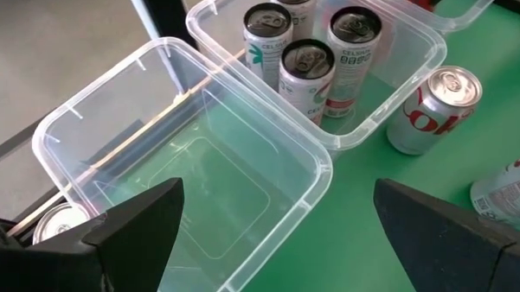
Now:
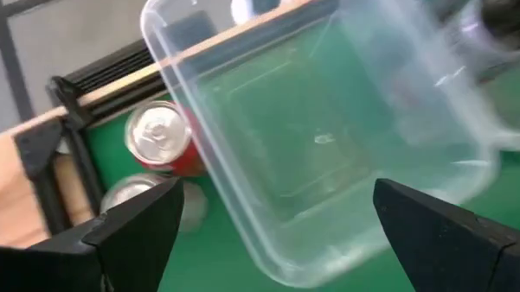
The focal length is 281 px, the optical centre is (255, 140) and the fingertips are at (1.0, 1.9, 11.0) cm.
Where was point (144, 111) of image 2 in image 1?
[53, 214]
